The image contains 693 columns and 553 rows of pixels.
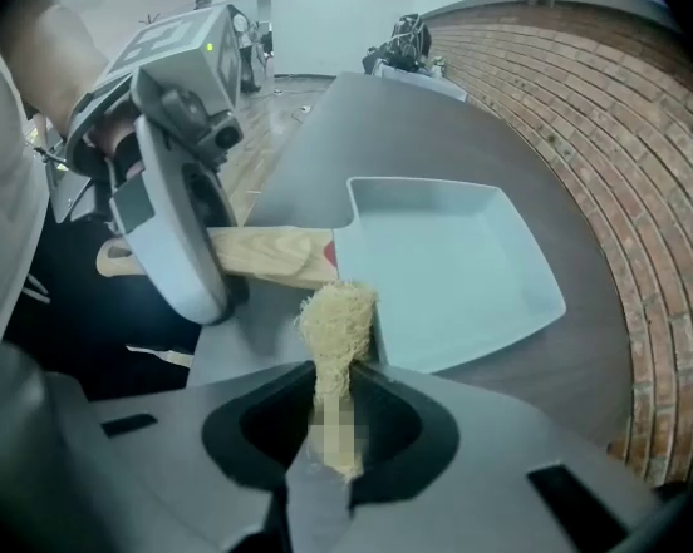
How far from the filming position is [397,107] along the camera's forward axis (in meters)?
0.36

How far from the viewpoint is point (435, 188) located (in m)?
0.17

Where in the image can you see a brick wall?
(584, 117)

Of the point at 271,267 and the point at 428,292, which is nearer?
the point at 271,267

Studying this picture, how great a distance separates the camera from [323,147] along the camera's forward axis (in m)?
0.24

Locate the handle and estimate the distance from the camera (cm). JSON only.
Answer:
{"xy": [268, 256], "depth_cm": 9.7}

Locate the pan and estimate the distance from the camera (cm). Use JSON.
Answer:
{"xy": [452, 266], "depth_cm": 17.4}

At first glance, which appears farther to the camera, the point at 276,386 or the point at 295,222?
the point at 295,222

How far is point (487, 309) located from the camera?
159mm

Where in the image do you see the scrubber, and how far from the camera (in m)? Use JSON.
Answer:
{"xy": [338, 320], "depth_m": 0.105}

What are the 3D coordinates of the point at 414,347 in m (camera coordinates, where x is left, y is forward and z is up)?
(-0.053, 0.138, -0.055)

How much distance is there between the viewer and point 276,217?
17.3 centimetres

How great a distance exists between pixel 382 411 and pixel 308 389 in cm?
4.0

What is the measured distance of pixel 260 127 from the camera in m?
1.62

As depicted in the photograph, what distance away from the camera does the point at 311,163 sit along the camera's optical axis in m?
0.22

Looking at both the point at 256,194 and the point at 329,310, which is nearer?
the point at 329,310

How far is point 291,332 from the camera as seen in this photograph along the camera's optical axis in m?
0.13

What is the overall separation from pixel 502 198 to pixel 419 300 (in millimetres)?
179

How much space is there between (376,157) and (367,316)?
234 mm

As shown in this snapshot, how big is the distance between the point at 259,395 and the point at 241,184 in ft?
4.99

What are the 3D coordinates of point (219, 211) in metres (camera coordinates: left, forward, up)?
(0.091, 0.115, 0.047)
